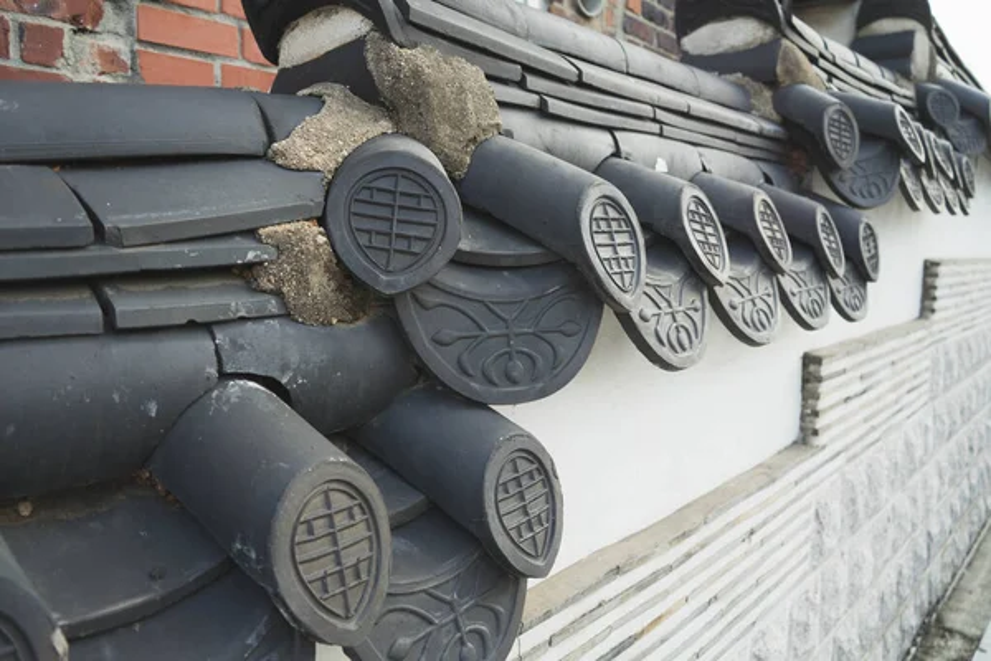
The overall length of the chipped mortar patch @ <435, 99> works out to 19 cm.
The distance from the camera to the red brick @ <174, 70> is 216 cm.
Judging from the image, the circular end tile @ <332, 552> is about 17 cm long.
The estimated depth of the circular end tile @ <332, 552> from the camera is 106 cm.
